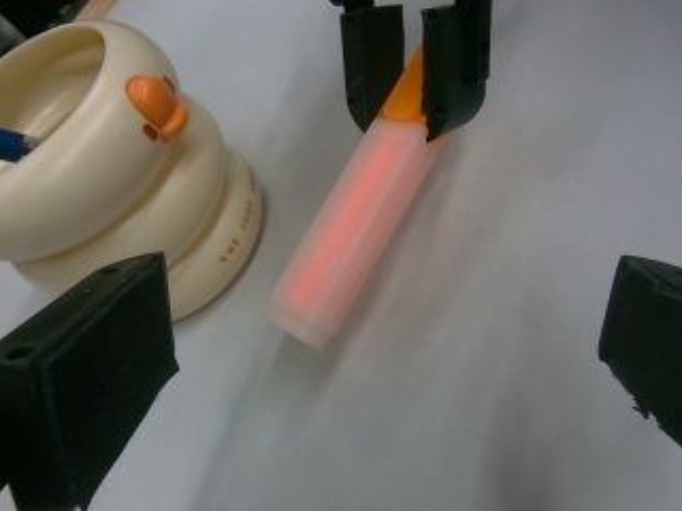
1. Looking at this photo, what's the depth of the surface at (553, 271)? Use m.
Roughly 0.170 m.
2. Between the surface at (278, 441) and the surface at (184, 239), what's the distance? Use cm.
Roughly 8.5 cm.
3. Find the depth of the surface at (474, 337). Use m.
Roughly 0.168 m.
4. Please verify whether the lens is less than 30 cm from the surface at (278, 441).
Yes.
